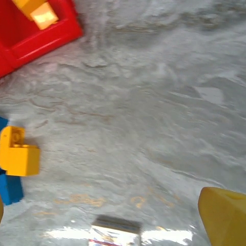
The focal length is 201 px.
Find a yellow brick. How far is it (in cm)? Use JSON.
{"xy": [18, 152], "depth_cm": 27.8}
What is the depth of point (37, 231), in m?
0.28
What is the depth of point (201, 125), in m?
0.24
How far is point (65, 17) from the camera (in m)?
0.27
